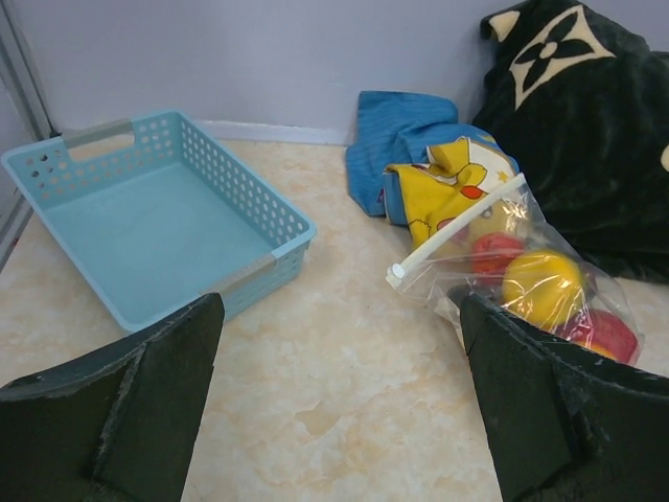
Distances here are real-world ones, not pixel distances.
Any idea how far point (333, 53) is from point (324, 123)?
Just about 4.7 in.

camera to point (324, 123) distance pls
Looks like 28.1 in.

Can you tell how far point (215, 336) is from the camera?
The camera is 5.6 in from point (215, 336).

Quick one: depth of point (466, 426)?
I'd estimate 15.6 in.

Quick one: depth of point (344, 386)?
Around 16.0 in.

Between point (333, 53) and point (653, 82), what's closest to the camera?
The nearer one is point (653, 82).

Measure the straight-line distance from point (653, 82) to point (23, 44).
That's roughly 32.6 in.

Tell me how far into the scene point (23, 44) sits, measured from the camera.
That's 21.7 in.

